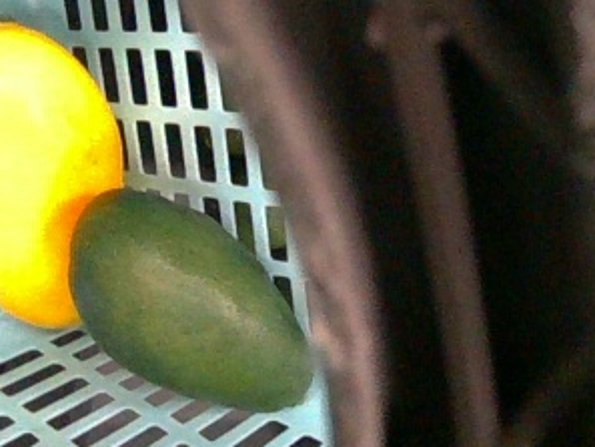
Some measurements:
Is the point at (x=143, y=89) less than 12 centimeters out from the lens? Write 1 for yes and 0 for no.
0
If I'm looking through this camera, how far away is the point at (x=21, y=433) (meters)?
0.276 meters
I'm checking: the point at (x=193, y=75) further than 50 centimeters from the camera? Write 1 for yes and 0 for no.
0
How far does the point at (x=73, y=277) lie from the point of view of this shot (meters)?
0.270 meters
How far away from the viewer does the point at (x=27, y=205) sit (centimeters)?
27.0 centimeters
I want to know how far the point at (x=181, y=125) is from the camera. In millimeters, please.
285 millimeters
